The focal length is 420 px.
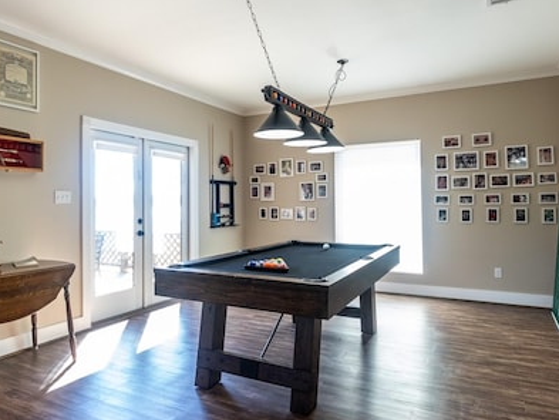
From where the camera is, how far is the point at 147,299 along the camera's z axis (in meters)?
4.70

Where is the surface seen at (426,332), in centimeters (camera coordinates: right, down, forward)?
(131, 110, 380)

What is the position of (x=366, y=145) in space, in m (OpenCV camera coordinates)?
(1.14, -0.85, 5.50)

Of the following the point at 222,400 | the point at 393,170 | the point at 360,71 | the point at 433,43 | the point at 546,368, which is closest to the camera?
the point at 222,400

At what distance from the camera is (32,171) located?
338cm

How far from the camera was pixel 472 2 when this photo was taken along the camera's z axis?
305 centimetres

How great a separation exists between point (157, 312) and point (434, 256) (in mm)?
3352

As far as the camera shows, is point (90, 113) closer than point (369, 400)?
No

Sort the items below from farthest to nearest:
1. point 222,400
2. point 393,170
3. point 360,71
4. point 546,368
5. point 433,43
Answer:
point 393,170 > point 360,71 > point 433,43 > point 546,368 > point 222,400

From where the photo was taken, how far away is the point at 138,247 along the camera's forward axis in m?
4.56

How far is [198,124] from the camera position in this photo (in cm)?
541

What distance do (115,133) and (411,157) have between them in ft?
11.6

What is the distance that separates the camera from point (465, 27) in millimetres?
3494

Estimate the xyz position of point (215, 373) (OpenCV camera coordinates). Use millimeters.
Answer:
(-419, 1059, 2702)

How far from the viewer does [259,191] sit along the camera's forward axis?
622cm

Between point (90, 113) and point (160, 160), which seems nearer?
point (90, 113)

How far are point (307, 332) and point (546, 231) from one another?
3.56 m

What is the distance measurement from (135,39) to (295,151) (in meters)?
2.85

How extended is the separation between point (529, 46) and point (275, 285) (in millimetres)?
3506

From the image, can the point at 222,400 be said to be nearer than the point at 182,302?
Yes

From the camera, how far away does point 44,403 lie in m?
2.46

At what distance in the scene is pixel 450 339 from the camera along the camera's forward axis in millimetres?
3614

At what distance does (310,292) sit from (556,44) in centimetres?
360
